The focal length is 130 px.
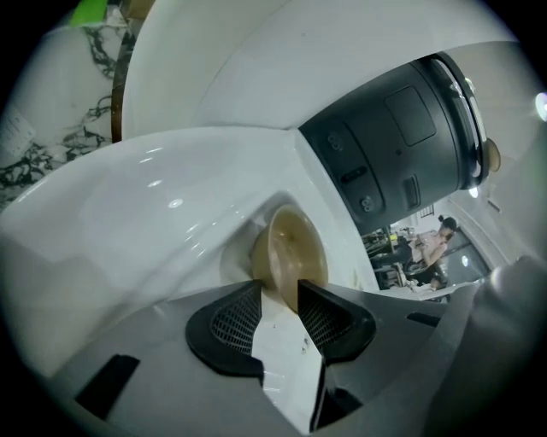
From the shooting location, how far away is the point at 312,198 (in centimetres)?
19.4

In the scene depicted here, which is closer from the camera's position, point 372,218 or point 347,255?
point 347,255

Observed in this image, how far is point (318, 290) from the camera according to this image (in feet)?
0.27

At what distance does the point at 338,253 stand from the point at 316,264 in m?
0.10

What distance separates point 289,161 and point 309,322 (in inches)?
7.44

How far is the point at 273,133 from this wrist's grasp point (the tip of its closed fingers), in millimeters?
167

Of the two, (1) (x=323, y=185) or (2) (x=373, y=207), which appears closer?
(1) (x=323, y=185)

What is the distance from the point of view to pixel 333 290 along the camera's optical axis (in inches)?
3.07

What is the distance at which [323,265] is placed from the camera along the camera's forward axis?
0.453ft

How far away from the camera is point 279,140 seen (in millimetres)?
164

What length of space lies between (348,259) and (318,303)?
0.20 metres

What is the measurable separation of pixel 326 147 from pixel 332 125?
2.67 inches

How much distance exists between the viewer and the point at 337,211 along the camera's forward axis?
23.4 cm

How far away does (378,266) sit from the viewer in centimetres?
127.4

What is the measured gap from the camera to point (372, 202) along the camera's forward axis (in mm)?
375

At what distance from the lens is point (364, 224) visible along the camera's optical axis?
42.7 cm

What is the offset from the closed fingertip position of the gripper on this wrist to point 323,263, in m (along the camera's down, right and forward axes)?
(0.000, 0.045, 0.029)

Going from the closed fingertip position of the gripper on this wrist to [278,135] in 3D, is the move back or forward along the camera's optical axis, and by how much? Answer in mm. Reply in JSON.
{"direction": "forward", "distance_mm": 51}

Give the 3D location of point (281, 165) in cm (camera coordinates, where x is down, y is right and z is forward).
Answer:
(-6.7, 0.6, 16.3)

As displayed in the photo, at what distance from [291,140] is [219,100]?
0.15 metres

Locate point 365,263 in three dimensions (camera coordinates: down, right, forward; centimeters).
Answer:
(11.8, 22.2, 28.1)

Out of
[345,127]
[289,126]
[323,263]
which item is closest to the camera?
[323,263]

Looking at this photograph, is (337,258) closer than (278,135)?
No

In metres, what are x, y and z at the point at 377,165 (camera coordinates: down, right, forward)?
(-0.152, 0.296, 0.314)

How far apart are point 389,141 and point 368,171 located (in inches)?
4.32

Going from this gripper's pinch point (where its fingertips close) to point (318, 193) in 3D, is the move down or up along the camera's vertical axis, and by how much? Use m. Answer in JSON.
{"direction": "up", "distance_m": 0.092}

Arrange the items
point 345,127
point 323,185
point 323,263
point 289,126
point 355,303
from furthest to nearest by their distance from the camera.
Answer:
1. point 345,127
2. point 323,185
3. point 289,126
4. point 323,263
5. point 355,303
